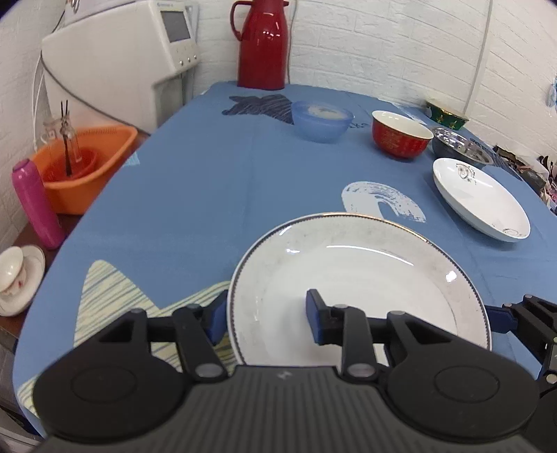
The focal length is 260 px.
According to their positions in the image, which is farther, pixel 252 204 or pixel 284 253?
pixel 252 204

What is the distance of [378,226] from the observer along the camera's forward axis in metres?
0.20

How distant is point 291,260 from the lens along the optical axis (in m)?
0.18

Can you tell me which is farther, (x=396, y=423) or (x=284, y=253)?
(x=284, y=253)

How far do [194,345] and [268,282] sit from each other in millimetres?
98

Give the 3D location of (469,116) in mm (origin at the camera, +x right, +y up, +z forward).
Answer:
(690, 439, 736)

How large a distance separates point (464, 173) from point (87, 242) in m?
0.52

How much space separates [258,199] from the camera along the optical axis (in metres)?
0.26

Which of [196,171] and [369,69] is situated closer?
[196,171]

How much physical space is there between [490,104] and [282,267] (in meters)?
1.08

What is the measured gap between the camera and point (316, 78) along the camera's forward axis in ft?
2.30

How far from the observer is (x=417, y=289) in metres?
0.18

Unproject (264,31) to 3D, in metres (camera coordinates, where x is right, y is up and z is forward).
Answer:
(-0.059, 0.513, 0.520)

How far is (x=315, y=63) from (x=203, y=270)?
736 mm

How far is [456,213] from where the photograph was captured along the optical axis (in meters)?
0.29

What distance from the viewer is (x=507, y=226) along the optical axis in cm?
27.7

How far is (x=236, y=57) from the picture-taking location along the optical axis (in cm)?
64.5
